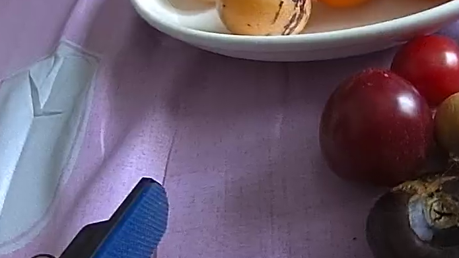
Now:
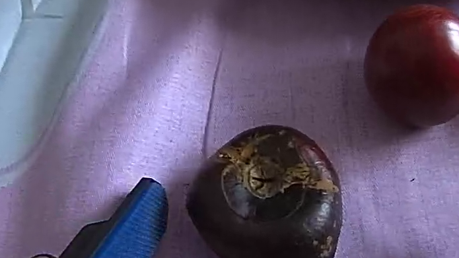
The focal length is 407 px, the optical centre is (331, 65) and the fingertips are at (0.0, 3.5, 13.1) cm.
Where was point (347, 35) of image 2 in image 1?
[280, 107]
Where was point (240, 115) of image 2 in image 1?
[184, 190]
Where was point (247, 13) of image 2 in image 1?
[198, 97]
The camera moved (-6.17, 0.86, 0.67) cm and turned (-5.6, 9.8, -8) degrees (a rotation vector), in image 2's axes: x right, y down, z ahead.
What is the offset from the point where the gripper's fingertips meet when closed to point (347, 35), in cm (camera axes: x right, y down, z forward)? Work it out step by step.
Match in image 1: (280, 107)
Lens distortion: small
Corrected for the turn = (280, 107) rotated by (5.6, -9.8, 8) degrees = (205, 55)
Shift in x = 205 − 347 = -142 px
Pixels from centre = 205 − 331 = -126 px
Depth = (focal length × move right − pixels from centre × move ahead) ÷ shift = (407 × (-6.17) − (-126) × 0.67) ÷ (-142) = (-2511.19 − (-84.42)) ÷ (-142) = -2426.77 ÷ (-142) = 17.1 cm
Right of the camera = (x − centre x) × depth ÷ focal length = (347 − 331) × 17.1 ÷ 407 = 0.7 cm
Down from the camera = (y − centre y) × depth ÷ focal length = (35 − 65) × 17.1 ÷ 407 = -1.3 cm
Offset = (right, down, depth) − fingertips = (0.7, -1.3, 17.1) − (0.0, 3.5, 13.1) = (0.7, -4.8, 4.0) cm
Between the fingers? no
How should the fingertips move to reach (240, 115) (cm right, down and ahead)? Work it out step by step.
Match in image 1: (184, 190)
Lens distortion: too large to triangulate
Depth ≈ 14.1 cm
Right of the camera = (x − centre x) × depth ÷ focal length = (240 − 331) × 14.1 ÷ 407 = -3.2 cm
Down from the camera = (y − centre y) × depth ÷ focal length = (115 − 65) × 14.1 ÷ 407 = 1.7 cm
Offset = (right, down, depth) − fingertips = (-3.2, 1.7, 14.1) − (0.0, 3.5, 13.1) = (-3.2, -1.8, 1.0) cm
Between the fingers? maybe
